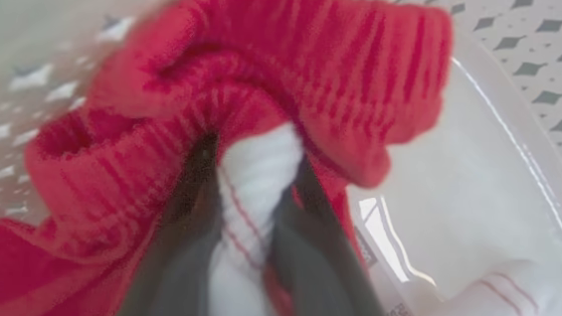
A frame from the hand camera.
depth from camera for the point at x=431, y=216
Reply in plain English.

The range from the camera to the point at x=431, y=216 is 17.8 centimetres.

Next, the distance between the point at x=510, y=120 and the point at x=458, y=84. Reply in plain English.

Measured in 3D, the distance from the point at x=510, y=120 to the point at x=458, y=84 is 2.1 centimetres.

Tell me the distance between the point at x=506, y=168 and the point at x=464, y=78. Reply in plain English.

From the point at x=506, y=168 to the point at x=464, y=78 it is 3.4 centimetres.

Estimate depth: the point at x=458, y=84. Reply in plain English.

Judging by eye, the point at x=458, y=84 is 17.1 centimetres from the camera.

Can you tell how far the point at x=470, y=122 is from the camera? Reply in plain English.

The depth of the point at x=470, y=122 is 17.3 centimetres.

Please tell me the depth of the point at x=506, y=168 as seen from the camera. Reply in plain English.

The depth of the point at x=506, y=168 is 17.2 centimetres.

